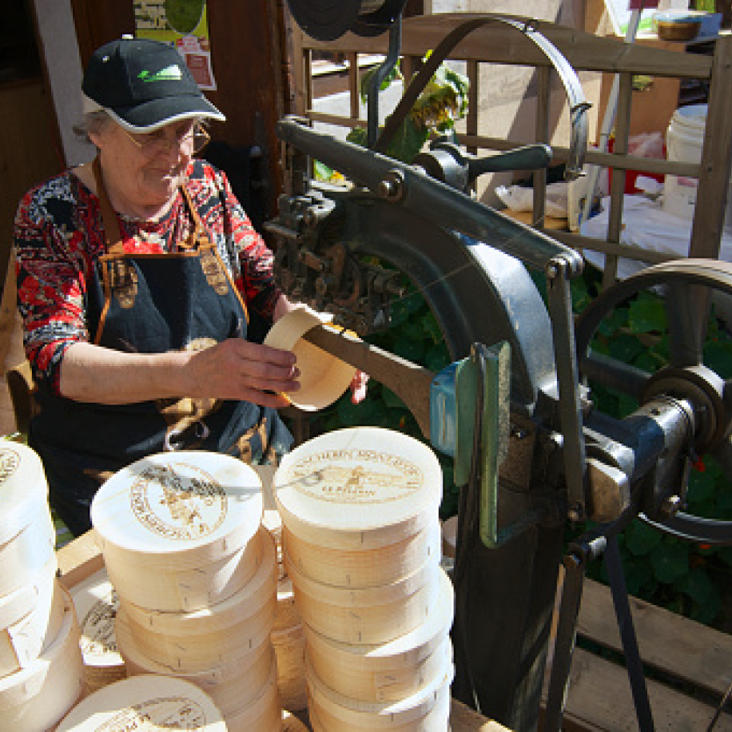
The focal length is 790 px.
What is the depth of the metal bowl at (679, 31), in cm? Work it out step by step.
Endpoints: (656, 30), (699, 30)
Real span ≈ 25.9 cm
Apparent span = 699 − 656 = 43 px
Distance from the camera = focal length × real span / apparent span = 790 × 25.9 / 43 = 475.8 cm
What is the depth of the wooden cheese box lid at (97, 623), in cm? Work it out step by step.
Endpoints: (90, 576), (108, 684)
Real span ≈ 19.4 cm
Apparent span = √((108 − 90)² + (684 − 576)²) = 109 px
Distance from the camera = focal length × real span / apparent span = 790 × 19.4 / 109 = 140.6 cm
